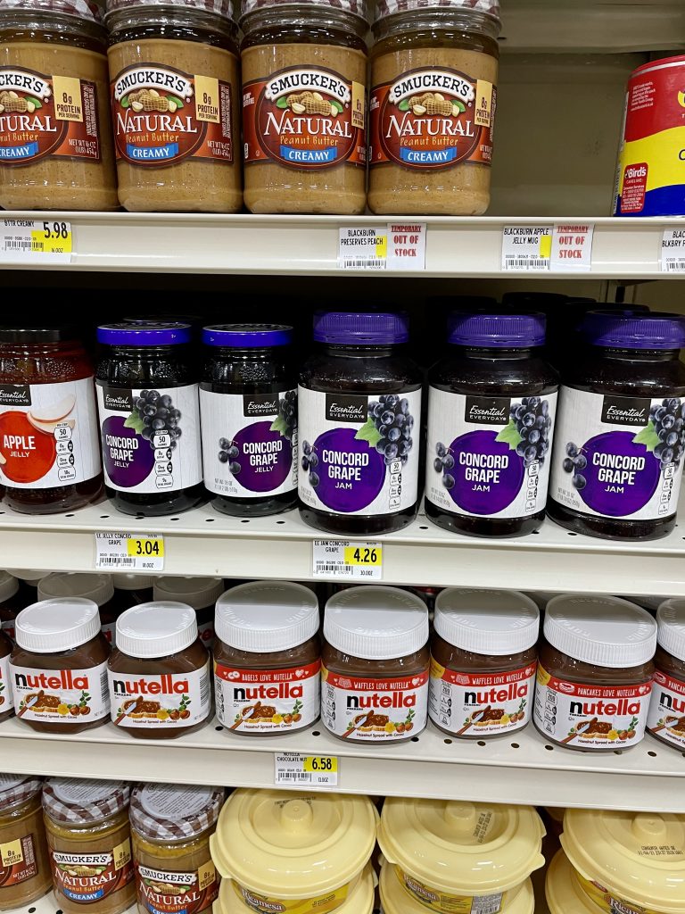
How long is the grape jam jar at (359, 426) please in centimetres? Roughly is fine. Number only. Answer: 16
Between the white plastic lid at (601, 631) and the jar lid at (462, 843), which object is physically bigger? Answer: jar lid
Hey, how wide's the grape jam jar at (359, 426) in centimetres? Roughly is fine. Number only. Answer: 9
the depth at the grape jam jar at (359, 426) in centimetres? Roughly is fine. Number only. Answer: 62
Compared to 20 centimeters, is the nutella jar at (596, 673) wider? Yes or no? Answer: no
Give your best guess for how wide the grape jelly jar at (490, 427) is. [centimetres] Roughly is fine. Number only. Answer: 9
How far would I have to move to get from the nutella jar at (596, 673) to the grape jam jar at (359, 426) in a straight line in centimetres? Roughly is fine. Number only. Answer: 28
